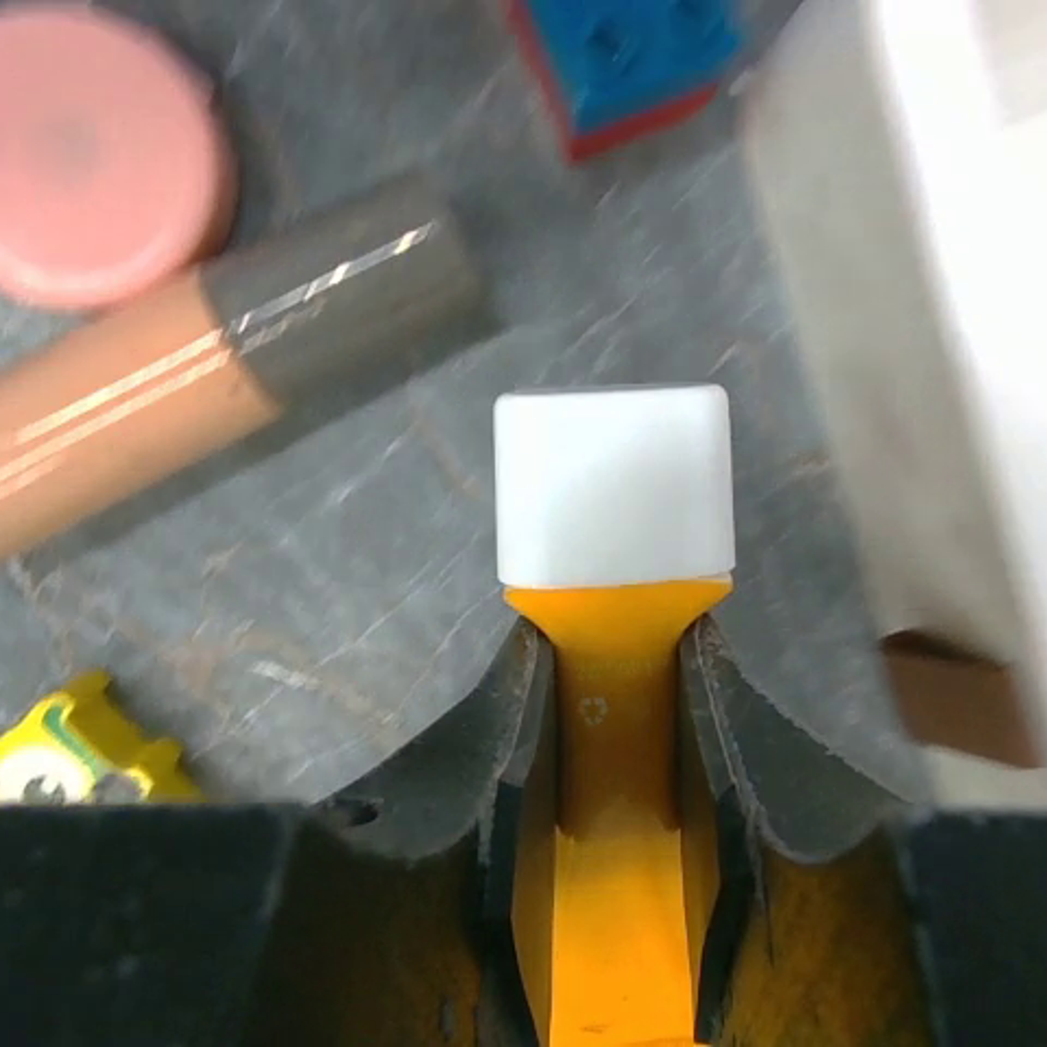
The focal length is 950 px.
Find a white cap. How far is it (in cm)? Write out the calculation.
Position in the image: (614, 456)
Endpoints: (495, 491), (732, 482)
Span in pixels = sqrt((732 - 495)^2 + (491 - 482)^2) = 237 px
Physical span: about 3.4 cm
Depth = focal length * physical span / span in pixels = 950 * 3.4 / 237 = 13.6 cm
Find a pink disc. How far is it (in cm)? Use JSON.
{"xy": [68, 153], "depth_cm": 17.2}
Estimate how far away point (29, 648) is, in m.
0.200
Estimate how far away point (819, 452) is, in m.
0.217
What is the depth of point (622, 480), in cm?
13.0
